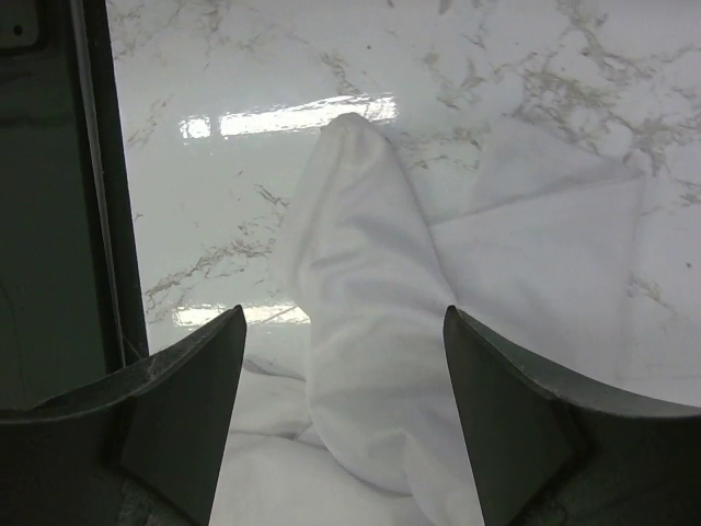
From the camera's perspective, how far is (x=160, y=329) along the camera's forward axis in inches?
11.83

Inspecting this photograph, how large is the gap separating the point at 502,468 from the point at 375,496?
0.202m

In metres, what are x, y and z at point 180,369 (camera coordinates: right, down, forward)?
(-0.038, 0.024, 0.096)

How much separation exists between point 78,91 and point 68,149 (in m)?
0.039

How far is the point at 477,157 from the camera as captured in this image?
0.264m

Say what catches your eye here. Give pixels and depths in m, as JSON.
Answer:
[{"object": "white t-shirt", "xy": [372, 363], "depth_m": 0.286}]

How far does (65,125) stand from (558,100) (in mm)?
320

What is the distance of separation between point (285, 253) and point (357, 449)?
0.135 metres

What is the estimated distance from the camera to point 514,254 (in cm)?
26.8

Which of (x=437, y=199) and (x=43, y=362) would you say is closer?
(x=437, y=199)

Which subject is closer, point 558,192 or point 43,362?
point 558,192

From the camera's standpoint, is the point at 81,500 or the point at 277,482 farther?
the point at 277,482

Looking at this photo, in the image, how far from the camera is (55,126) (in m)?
0.288

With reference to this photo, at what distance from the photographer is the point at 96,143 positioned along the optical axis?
29.0cm

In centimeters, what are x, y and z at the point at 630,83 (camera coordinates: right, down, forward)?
(16.6, -10.6, 24.9)

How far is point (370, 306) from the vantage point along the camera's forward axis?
282 millimetres

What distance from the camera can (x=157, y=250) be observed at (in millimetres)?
294

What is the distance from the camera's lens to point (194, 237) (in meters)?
0.290
